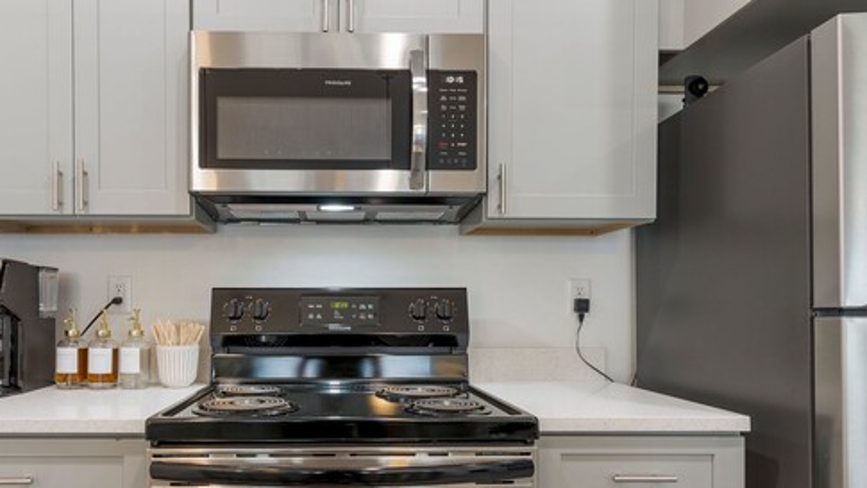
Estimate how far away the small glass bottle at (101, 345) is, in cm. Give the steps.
Edge pixels: (104, 312), (104, 388)
True size ≈ 21.5 cm
Apparent size = 388 − 312 = 76 px
Focal length ≈ 650 px
Distance = focal length × true size / apparent size = 650 × 21.5 / 76 = 183.9 cm
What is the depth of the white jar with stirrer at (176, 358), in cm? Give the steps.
Edge pixels: (179, 319), (179, 388)
True size ≈ 20.3 cm
Apparent size = 388 − 319 = 69 px
Distance = focal length × true size / apparent size = 650 × 20.3 / 69 = 191.2 cm
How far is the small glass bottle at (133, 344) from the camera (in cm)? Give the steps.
Edge pixels: (134, 309), (134, 388)
True size ≈ 23.0 cm
Apparent size = 388 − 309 = 79 px
Distance = focal length × true size / apparent size = 650 × 23.0 / 79 = 189.2 cm
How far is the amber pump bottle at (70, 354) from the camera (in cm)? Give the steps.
Edge pixels: (72, 311), (69, 388)
True size ≈ 22.0 cm
Apparent size = √((72 − 69)² + (388 − 311)²) = 77 px
Distance = focal length × true size / apparent size = 650 × 22.0 / 77 = 185.7 cm
